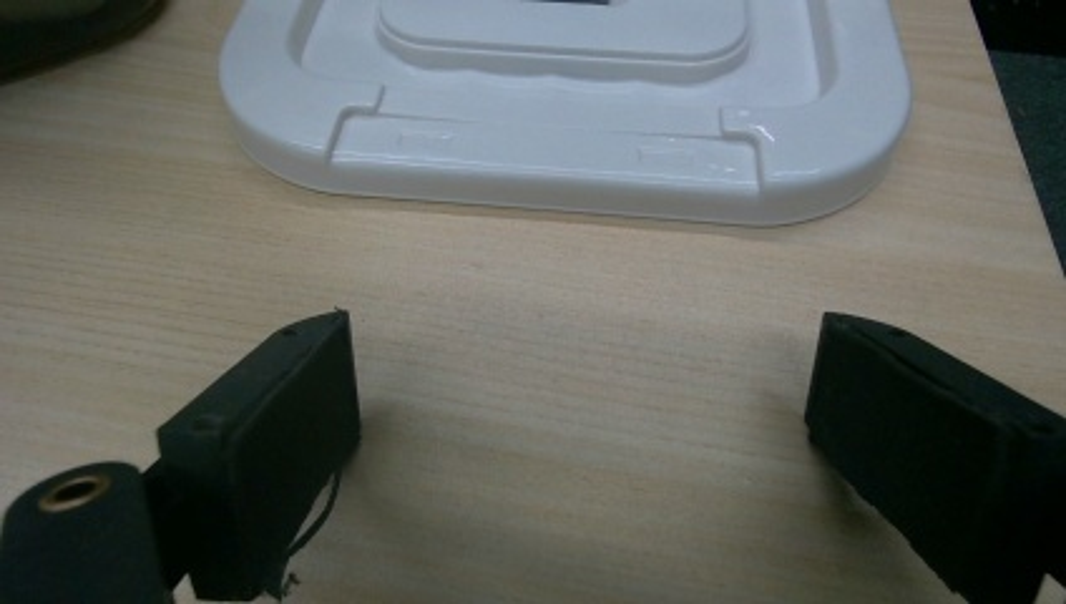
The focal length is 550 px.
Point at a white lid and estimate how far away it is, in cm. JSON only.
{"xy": [690, 109], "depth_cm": 13.2}
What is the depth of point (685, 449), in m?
0.102
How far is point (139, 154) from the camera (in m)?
0.139
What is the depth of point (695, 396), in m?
0.107
